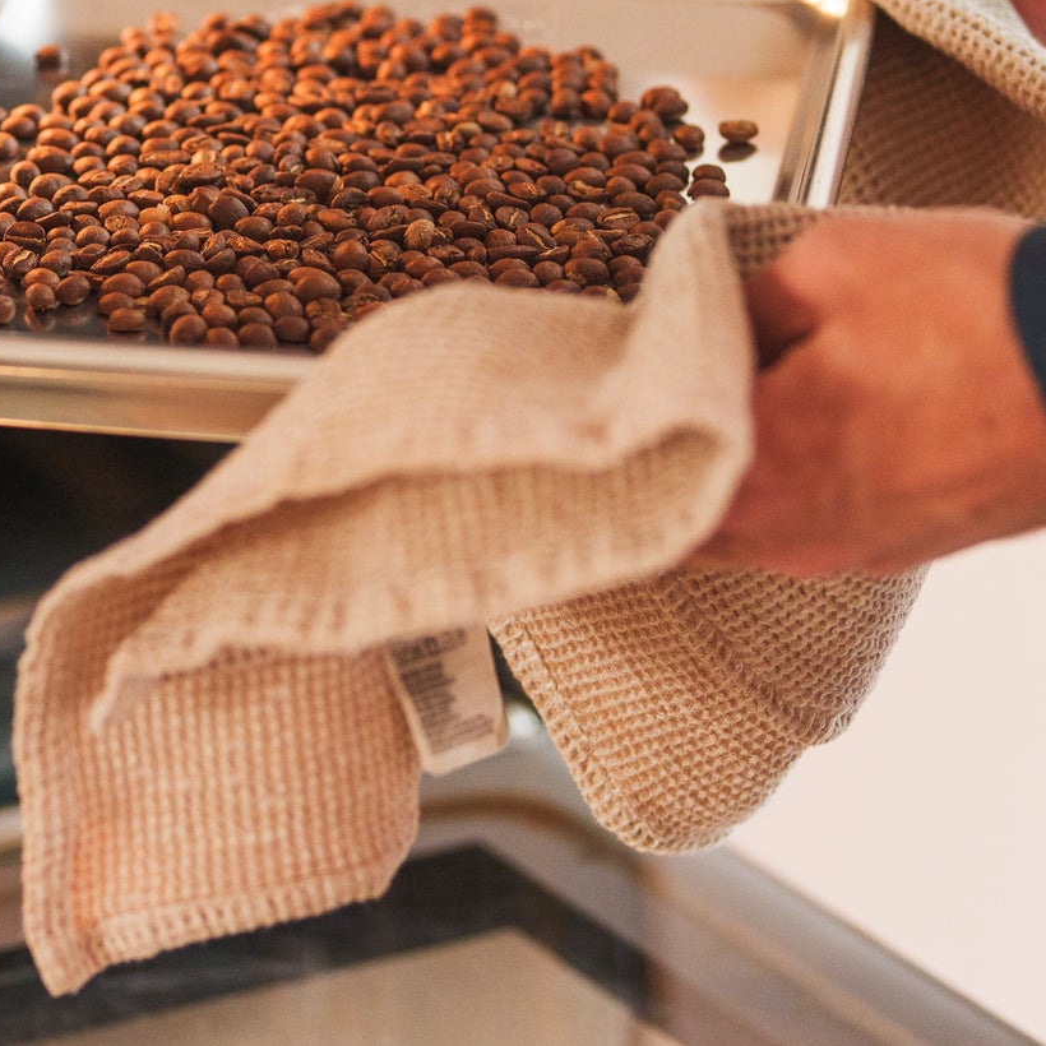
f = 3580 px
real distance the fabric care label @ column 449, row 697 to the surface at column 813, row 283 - 15 centimeters
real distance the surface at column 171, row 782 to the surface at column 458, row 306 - 14 centimeters
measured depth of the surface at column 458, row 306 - 82 centimeters
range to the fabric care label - 87 centimeters
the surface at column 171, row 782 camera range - 87 centimeters
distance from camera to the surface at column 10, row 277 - 92 centimeters
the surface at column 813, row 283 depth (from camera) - 80 centimeters
